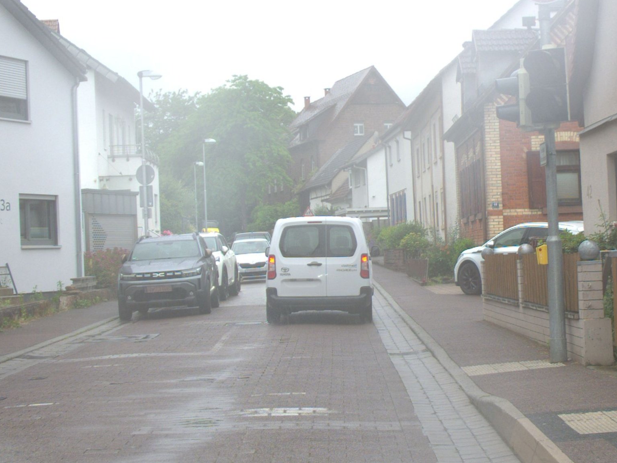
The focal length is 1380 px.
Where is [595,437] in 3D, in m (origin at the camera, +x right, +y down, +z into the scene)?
(1.75, 1.24, 8.38)

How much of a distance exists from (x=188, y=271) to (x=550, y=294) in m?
12.1

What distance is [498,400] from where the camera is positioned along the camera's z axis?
11195mm

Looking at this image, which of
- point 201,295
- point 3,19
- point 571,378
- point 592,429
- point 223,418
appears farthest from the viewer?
point 3,19

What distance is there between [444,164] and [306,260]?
1350 inches

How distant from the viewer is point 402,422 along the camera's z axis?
10963mm

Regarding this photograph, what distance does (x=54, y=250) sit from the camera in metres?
32.5

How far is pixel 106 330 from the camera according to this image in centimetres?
2424

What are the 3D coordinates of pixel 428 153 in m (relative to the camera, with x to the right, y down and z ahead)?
(5.72, -3.72, 65.91)

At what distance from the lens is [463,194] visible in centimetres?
4980

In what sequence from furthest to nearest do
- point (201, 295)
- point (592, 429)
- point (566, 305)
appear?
point (201, 295), point (566, 305), point (592, 429)

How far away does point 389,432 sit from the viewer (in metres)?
10.4

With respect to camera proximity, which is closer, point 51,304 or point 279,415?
point 279,415

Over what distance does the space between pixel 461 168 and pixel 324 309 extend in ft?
90.7

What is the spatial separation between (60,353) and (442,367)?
21.7 ft

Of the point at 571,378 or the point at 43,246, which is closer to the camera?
the point at 571,378

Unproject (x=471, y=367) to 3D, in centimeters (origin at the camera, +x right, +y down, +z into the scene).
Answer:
(174, 144, 1474)

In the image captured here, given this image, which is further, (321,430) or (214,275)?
(214,275)

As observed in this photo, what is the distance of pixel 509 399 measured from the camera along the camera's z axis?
11224 mm

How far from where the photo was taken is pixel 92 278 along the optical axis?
110ft

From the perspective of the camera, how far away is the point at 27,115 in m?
32.0

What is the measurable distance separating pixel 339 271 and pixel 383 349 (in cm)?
441

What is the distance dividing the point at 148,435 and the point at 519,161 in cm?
2769
